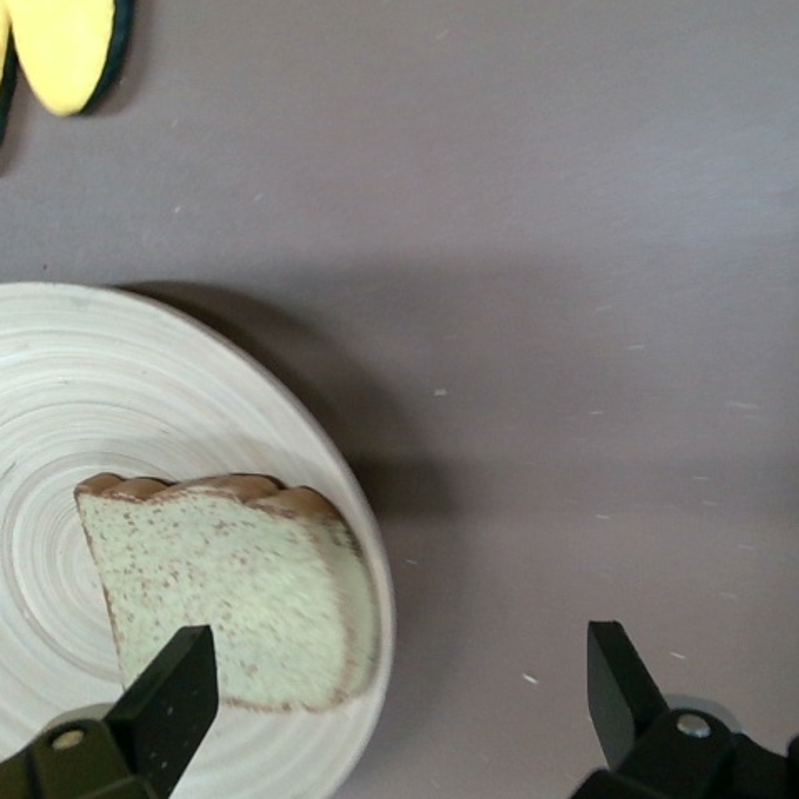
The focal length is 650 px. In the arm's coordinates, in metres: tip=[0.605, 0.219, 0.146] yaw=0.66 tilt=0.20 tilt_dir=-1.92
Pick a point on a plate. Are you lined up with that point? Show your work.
Plate: pixel (45, 386)
Where the gripper would land: (469, 462)
Error right in the image ≈ -0.194 m
Error up in the image ≈ 0.038 m
Image right, in the arm's axes = (cos(yaw), sin(yaw)) = (cos(0.66), sin(0.66)) = (0.790, 0.613)
Image up, in the arm's axes = (-sin(yaw), cos(yaw)) = (-0.613, 0.790)
Move = error right × image right + error up × image up = -0.194 × (0.790, 0.613) + 0.038 × (-0.613, 0.790) = (-0.177, -0.089) m
Goal = tip + move = (0.605, 0.219) + (-0.177, -0.089) = (0.428, 0.130) m
Length of the move = √((-0.177)² + (-0.089)²) = 0.198 m
Lined up (within 0.02 m)? 0.198 ≥ 0.02, so no
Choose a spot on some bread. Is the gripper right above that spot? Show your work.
Bread: pixel (242, 556)
Where the gripper would land: (469, 462)
Error right in the image ≈ -0.093 m
Error up in the image ≈ -0.032 m
Image right, in the arm's axes = (cos(yaw), sin(yaw)) = (cos(0.66), sin(0.66)) = (0.790, 0.613)
Image up, in the arm's axes = (-sin(yaw), cos(yaw)) = (-0.613, 0.790)
Move = error right × image right + error up × image up = -0.093 × (0.790, 0.613) + (-0.032) × (-0.613, 0.790) = (-0.054, -0.082) m
Goal = tip + move = (0.605, 0.219) + (-0.054, -0.082) = (0.551, 0.137) m
Length of the move = √((-0.054)² + (-0.082)²) = 0.098 m
Lined up (within 0.02 m)? 0.098 ≥ 0.02, so no
